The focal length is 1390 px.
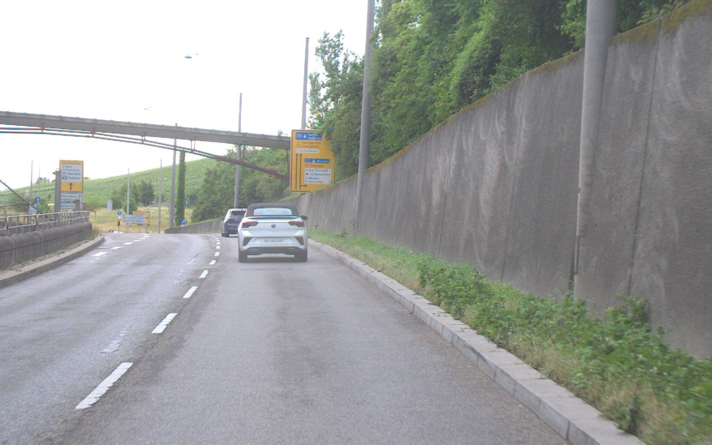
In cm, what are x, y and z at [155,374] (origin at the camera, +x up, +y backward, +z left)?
(-138, -1268, 182)

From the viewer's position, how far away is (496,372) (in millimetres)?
12571

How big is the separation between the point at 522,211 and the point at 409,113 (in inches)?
945

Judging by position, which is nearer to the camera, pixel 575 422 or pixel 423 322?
pixel 575 422

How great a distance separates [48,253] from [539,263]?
16736 mm

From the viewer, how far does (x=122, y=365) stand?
13.5 metres

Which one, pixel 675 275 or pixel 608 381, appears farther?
pixel 675 275

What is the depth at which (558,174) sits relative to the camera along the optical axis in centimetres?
1848

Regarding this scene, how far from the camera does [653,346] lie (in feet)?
33.7

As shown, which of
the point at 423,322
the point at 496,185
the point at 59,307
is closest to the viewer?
the point at 423,322

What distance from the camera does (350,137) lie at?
67.6 meters

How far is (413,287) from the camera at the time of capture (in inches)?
920

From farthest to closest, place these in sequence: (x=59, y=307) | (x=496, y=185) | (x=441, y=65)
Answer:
1. (x=441, y=65)
2. (x=496, y=185)
3. (x=59, y=307)

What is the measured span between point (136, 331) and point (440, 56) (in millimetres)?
25848

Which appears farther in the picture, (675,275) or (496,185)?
(496,185)

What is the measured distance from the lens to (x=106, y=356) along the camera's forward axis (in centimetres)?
1398

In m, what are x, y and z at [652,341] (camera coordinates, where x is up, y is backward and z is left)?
(-0.87, -10.26, -2.18)

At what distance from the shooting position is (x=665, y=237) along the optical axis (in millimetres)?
12670

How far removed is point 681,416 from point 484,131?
17716 millimetres

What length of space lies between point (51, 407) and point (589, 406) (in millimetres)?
4085

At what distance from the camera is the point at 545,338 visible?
1243cm

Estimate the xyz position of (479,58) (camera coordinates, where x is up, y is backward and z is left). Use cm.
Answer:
(407, -3477, -308)

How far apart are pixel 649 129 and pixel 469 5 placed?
2527 centimetres
